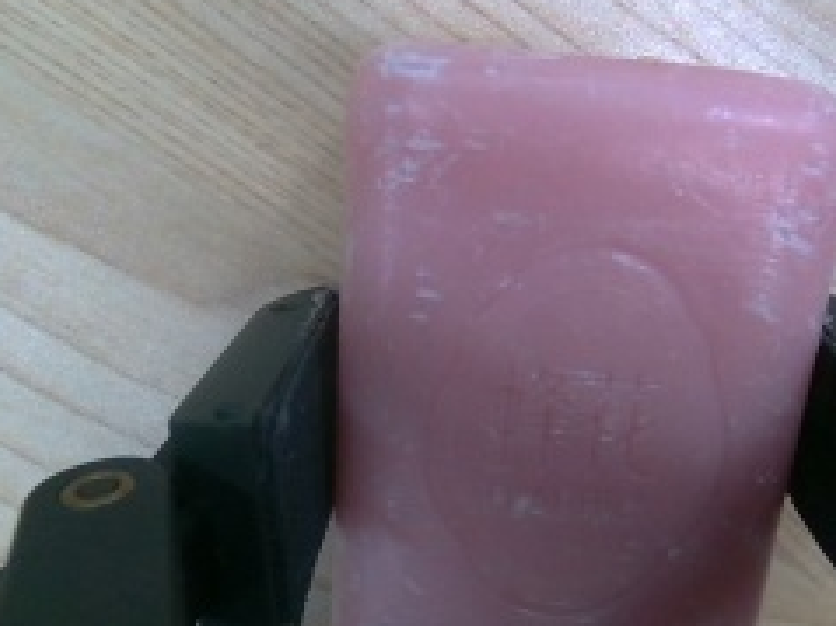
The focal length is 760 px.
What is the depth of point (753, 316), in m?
0.07
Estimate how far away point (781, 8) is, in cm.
9.6
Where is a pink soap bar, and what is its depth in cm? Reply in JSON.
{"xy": [599, 201], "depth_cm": 6.5}
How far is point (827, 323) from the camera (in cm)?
8.3
